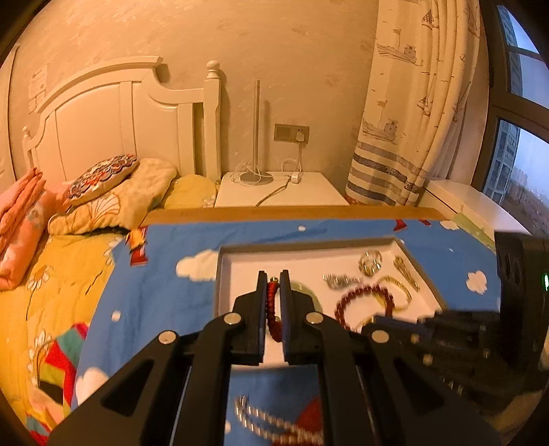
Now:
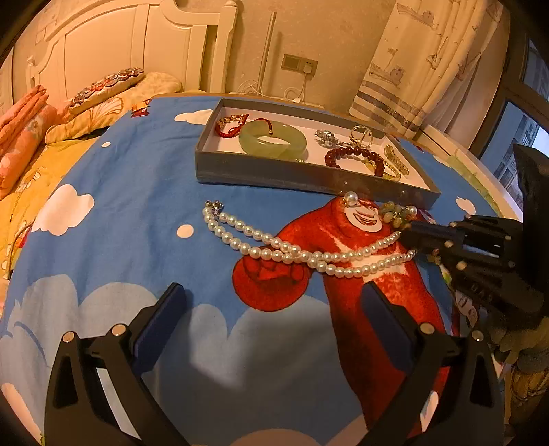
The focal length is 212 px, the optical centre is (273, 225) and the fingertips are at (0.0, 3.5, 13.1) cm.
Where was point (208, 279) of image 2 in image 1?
out of view
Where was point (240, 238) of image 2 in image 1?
[269, 429]
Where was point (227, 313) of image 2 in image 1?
out of view
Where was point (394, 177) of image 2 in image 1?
[404, 307]
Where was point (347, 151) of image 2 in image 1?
[357, 294]
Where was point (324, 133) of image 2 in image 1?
[332, 278]
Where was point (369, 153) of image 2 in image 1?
[379, 289]
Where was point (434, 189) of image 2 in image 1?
[442, 304]
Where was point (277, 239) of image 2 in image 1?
[294, 425]
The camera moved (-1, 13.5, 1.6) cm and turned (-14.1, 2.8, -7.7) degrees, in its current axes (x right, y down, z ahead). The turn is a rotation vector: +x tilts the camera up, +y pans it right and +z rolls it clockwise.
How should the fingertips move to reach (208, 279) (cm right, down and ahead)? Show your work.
Match in image 1: out of view, so can't triangulate
Estimated depth ≈ 12.4 cm
Right of the camera ≈ -4.0 cm
Down from the camera ≈ 3.3 cm
Offset = (right, down, depth) - fingertips = (-4.0, 3.3, 12.4) - (0.0, 3.5, 13.1) = (-4.0, -0.2, -0.7) cm
Between the fingers? maybe
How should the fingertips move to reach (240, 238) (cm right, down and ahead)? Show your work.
Match in image 1: (269, 429)
Lens distortion: too large to triangulate
Estimated depth ≈ 15.0 cm
Right of the camera = (x - centre x) * depth / focal length = (240 - 273) * 15.0 / 212 = -2.3 cm
Down from the camera = (y - centre y) * depth / focal length = (238 - 225) * 15.0 / 212 = 0.9 cm
Offset = (right, down, depth) - fingertips = (-2.3, 0.9, 15.0) - (0.0, 3.5, 13.1) = (-2.3, -2.6, 1.9) cm
Between the fingers? no
